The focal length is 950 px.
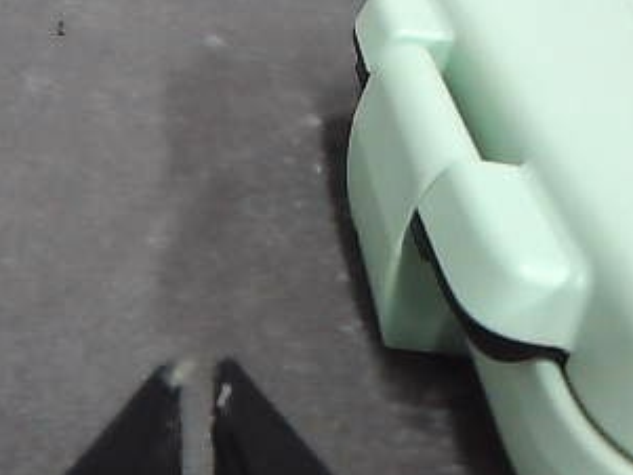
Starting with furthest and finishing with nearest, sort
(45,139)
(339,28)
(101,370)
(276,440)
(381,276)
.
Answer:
(339,28) > (45,139) > (381,276) > (101,370) > (276,440)

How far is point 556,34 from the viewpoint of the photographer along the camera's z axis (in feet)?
1.08

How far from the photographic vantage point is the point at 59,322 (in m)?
0.29

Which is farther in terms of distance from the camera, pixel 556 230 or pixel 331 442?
pixel 331 442

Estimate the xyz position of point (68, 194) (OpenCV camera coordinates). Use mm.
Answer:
(-89, -15, 338)

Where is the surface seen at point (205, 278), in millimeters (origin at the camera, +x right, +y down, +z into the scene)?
(-37, 14, 321)

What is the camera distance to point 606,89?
0.984 feet

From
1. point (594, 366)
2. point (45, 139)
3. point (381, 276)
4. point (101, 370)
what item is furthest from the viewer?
point (45, 139)

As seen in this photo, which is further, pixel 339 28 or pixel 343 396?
pixel 339 28

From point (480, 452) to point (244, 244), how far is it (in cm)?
10.6

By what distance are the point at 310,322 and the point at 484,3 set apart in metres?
0.13

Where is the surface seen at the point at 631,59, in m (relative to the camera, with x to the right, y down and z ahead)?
(0.102, -0.058, 0.323)

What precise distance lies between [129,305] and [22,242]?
4.5 centimetres

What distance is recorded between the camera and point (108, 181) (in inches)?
13.81

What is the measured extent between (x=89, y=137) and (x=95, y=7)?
0.401 feet

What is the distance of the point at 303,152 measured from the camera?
40.1 centimetres

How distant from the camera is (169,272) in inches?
12.56

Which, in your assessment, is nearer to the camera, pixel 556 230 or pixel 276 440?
pixel 276 440

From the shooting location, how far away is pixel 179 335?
11.68 inches

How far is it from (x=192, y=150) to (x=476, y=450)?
163 millimetres

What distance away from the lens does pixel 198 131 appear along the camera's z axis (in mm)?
393

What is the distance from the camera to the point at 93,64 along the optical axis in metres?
0.42

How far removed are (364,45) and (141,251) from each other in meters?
0.11
